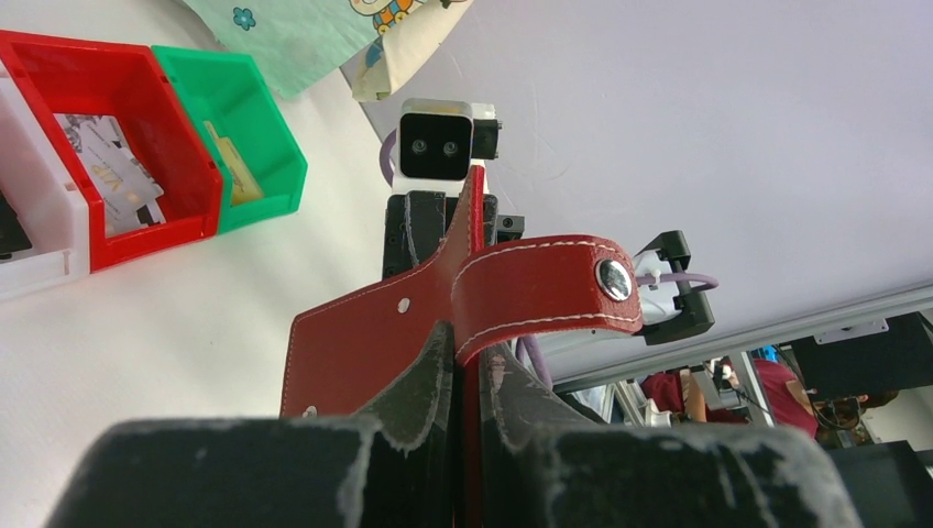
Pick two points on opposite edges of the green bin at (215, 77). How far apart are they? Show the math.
Physical size ≈ 18.1 cm
Opposite edges: (210, 51), (269, 217)
Size in the image = √((269 - 210)² + (217 - 51)²) = 176 px
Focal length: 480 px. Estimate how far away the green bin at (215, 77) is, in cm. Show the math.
Distance from the camera = focal length × physical size / size in the image = 480 × 18.1 / 176 = 49.4 cm
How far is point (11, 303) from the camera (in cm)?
35.3
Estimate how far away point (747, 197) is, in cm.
75.4
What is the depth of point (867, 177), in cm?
69.1
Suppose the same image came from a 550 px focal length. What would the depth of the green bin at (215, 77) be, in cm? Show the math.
Distance from the camera = focal length × physical size / size in the image = 550 × 18.1 / 176 = 56.6 cm
